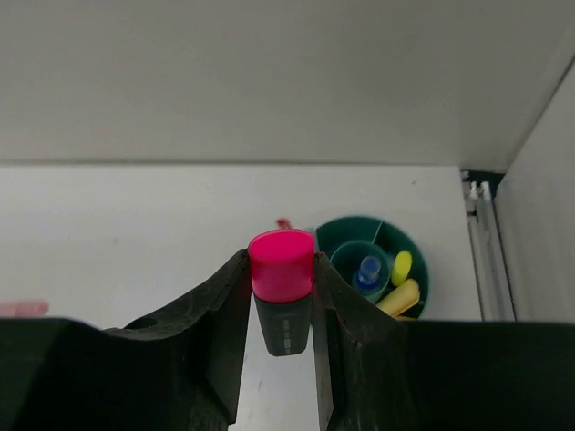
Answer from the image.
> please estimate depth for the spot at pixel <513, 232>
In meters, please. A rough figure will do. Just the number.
0.49
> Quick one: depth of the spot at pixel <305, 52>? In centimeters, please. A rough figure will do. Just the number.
38
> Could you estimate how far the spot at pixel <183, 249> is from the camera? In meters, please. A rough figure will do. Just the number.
0.54
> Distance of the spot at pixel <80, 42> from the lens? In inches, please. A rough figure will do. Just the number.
16
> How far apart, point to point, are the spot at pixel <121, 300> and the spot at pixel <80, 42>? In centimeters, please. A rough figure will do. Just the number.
33
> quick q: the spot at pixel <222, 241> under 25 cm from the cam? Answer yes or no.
No
